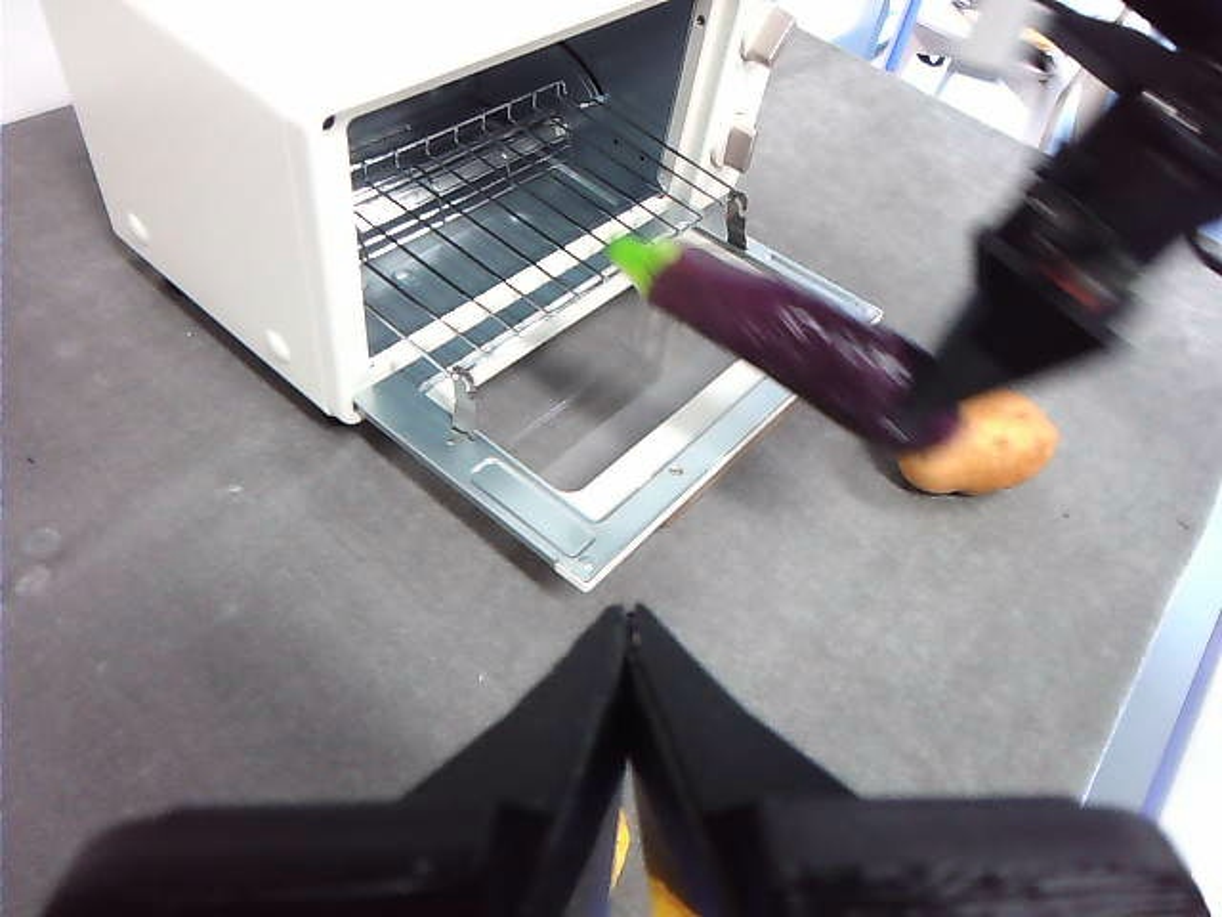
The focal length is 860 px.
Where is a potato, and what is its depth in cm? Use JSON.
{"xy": [978, 442], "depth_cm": 48.7}
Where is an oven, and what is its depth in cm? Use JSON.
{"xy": [384, 172], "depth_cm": 57.8}
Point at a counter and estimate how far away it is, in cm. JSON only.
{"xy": [228, 610], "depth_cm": 40.5}
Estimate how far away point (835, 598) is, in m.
0.46
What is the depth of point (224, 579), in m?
0.41
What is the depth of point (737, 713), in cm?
9.5
